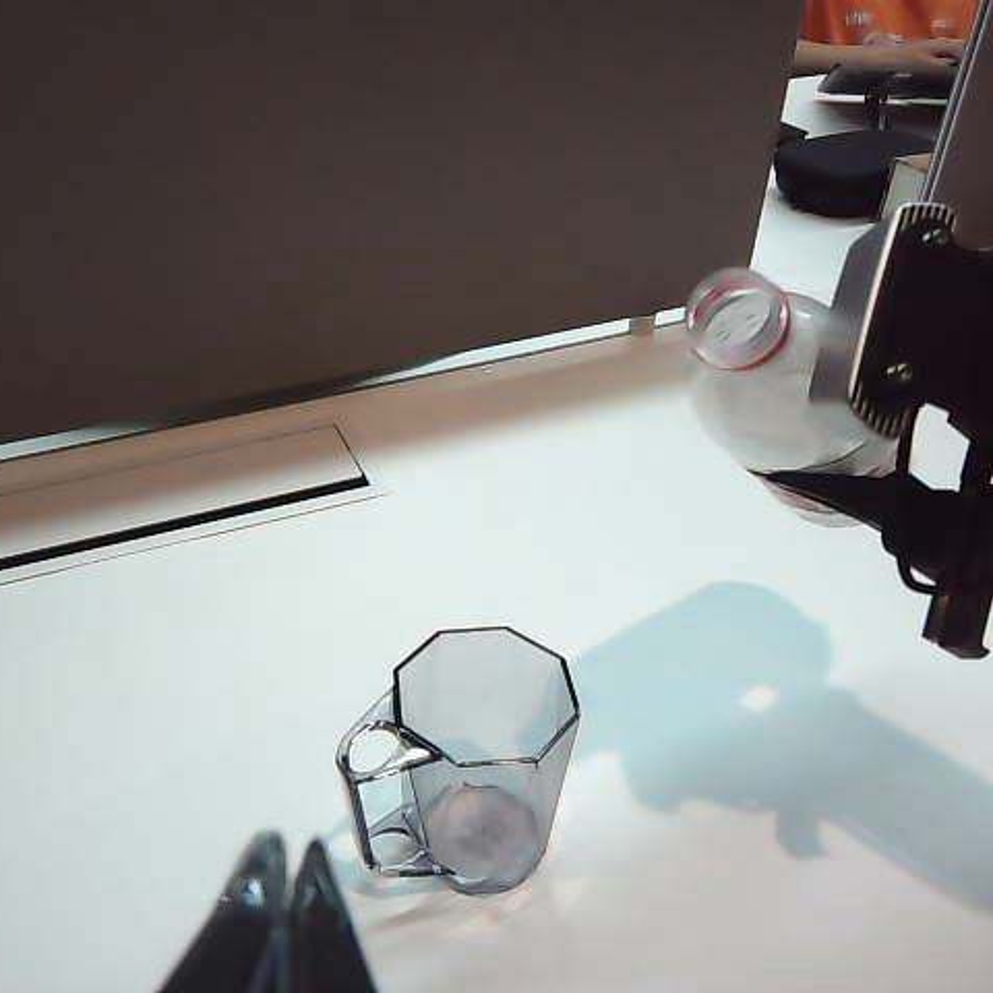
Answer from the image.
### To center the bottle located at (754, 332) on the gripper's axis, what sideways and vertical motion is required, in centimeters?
You'd move 13.1 centimeters right and 2.4 centimeters down.

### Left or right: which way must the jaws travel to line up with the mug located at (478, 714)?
From what I can see, right.

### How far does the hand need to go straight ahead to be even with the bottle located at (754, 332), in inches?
Looks like 9.4 inches.

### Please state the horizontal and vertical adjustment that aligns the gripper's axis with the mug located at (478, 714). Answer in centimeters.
The gripper should go 5.2 centimeters right and 23.0 centimeters down.

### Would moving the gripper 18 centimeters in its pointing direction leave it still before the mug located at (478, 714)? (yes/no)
Yes

